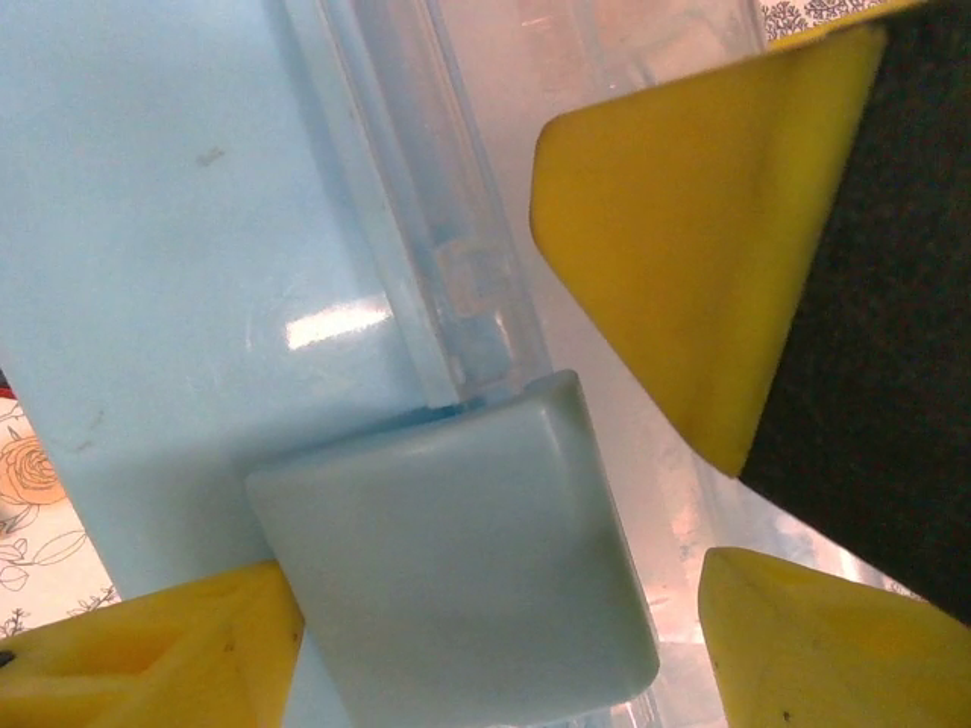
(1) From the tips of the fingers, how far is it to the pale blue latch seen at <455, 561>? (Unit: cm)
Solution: 1.9 centimeters in a straight line.
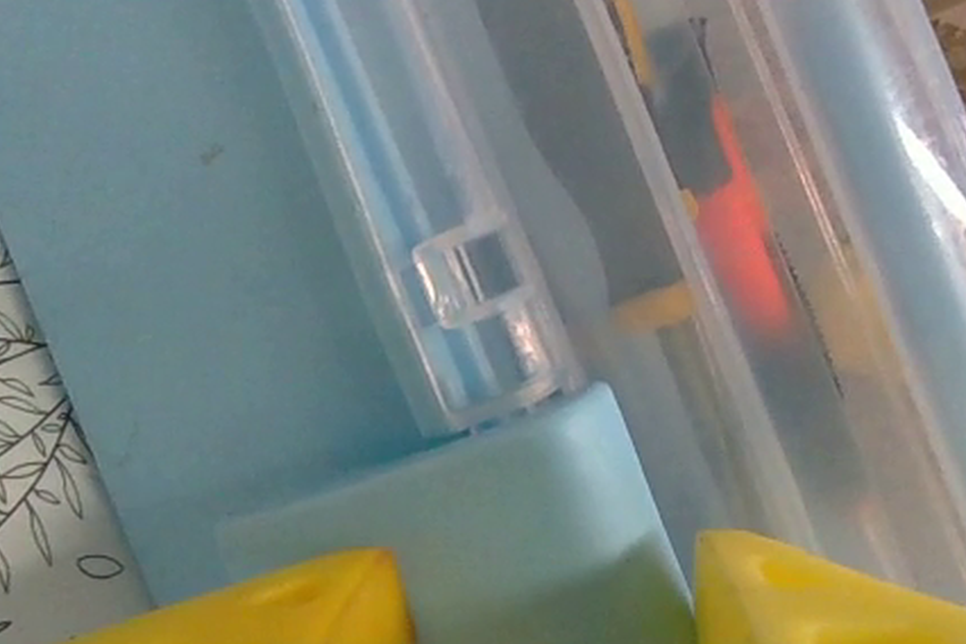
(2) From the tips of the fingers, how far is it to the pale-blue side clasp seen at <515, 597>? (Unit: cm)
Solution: 0.7 centimeters in a straight line.
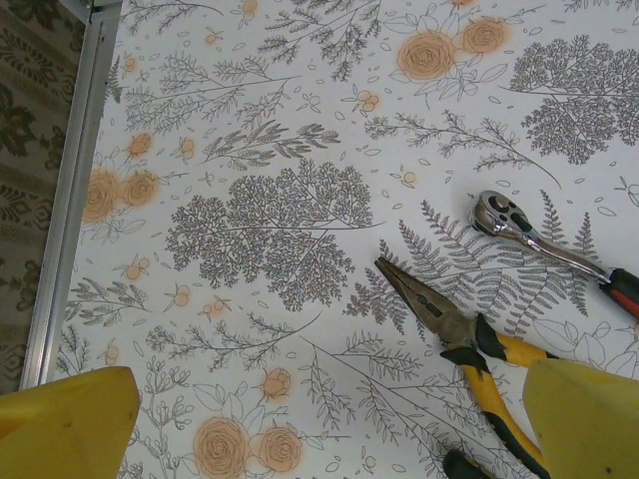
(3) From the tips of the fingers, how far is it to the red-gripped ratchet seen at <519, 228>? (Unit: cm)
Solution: 17.7 centimeters in a straight line.
